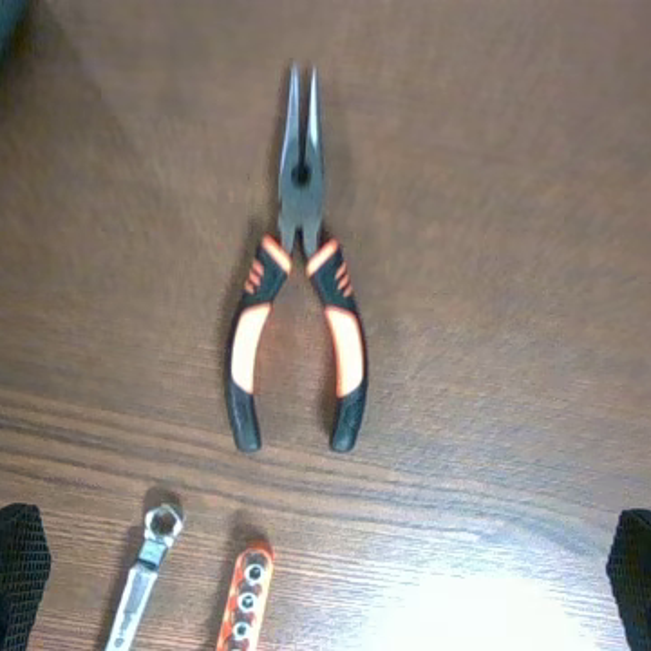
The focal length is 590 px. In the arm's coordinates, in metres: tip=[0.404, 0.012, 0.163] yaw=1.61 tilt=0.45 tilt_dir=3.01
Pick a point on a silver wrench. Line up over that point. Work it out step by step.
Silver wrench: at (161, 518)
Where the gripper would land: (300, 404)
Error right in the picture ≈ -0.062 m
Error up in the picture ≈ -0.051 m
Picture right, in the arm's axes = (cos(yaw), sin(yaw)) = (cos(1.61), sin(1.61)) = (-0.039, 0.999)
Picture up, in the arm's axes = (-sin(yaw), cos(yaw)) = (-0.999, -0.039)
Move = error right * picture right + error up * picture up = -0.062 * (-0.039, 0.999) + (-0.051) * (-0.999, -0.039) = (0.053, -0.060) m
Goal = tip + move = (0.404, 0.012) + (0.053, -0.060) = (0.457, -0.048) m
Distance to move = sqrt(0.053^2 + (-0.060)^2) = 0.080 m
Lined up before the move (within 0.02 m)? 0.080 >= 0.02, so no
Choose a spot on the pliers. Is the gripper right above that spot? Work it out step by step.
Pliers: at (302, 161)
Where the gripper would land: (300, 404)
Error right in the picture ≈ 0.001 m
Error up in the picture ≈ 0.107 m
Picture right, in the arm's axes = (cos(yaw), sin(yaw)) = (cos(1.61), sin(1.61)) = (-0.039, 0.999)
Picture up, in the arm's axes = (-sin(yaw), cos(yaw)) = (-0.999, -0.039)
Move = error right * picture right + error up * picture up = 0.001 * (-0.039, 0.999) + 0.107 * (-0.999, -0.039) = (-0.107, -0.003) m
Goal = tip + move = (0.404, 0.012) + (-0.107, -0.003) = (0.297, 0.009) m
Distance to move = sqrt((-0.107)^2 + (-0.003)^2) = 0.107 m
Lined up (within 0.02 m)? 0.107 >= 0.02, so no
